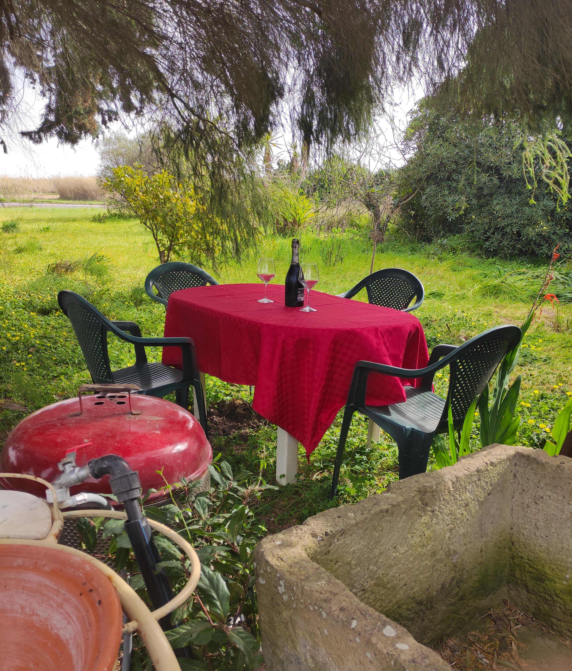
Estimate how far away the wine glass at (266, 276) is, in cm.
284.0
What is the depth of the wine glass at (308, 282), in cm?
272.1
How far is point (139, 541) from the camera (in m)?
0.62
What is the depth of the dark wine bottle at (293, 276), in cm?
278.5
